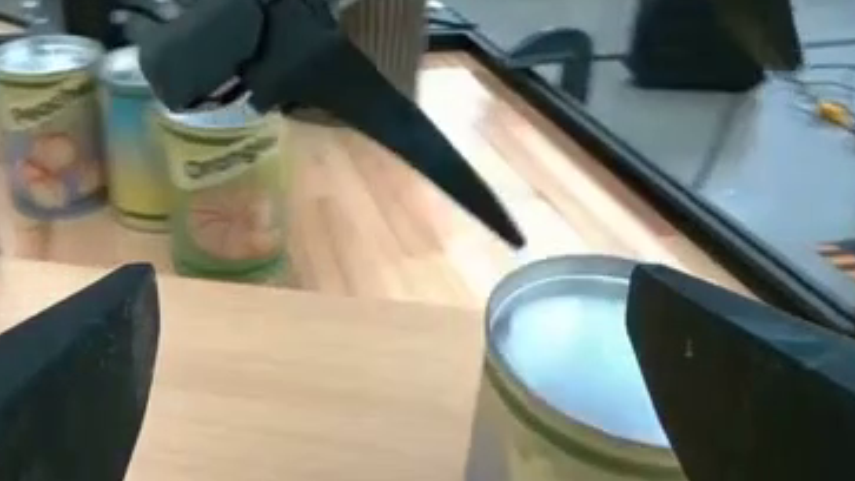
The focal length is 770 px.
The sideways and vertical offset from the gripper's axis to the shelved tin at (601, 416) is 4 cm to the right and 5 cm down.
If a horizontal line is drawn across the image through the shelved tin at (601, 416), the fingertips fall above it.
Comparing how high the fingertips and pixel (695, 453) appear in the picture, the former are higher.
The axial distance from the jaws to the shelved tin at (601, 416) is 3 cm.
